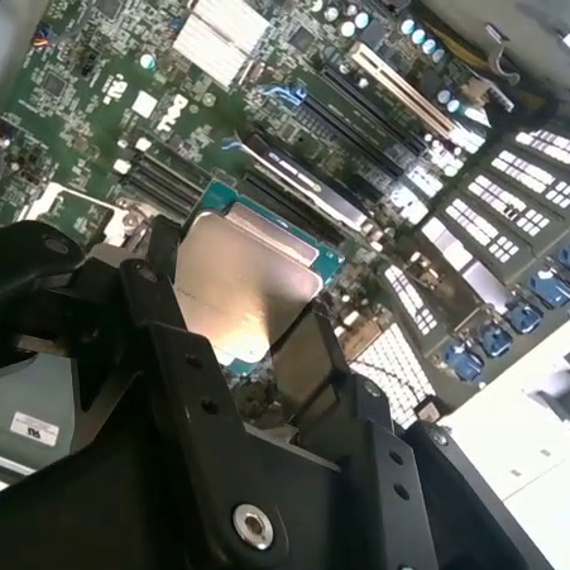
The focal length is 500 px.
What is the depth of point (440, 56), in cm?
30.7
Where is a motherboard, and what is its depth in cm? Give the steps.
Pixel: (143, 101)
Edge pixels: (3, 114), (447, 131)
Apparent span = sqrt((447 - 3)^2 + (131 - 114)^2) = 444 px
Physical span: about 29.2 cm
Distance from the camera = focal length * physical span / apparent span = 500 * 29.2 / 444 = 32.9 cm
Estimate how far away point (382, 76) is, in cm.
30.7
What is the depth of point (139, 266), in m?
0.114
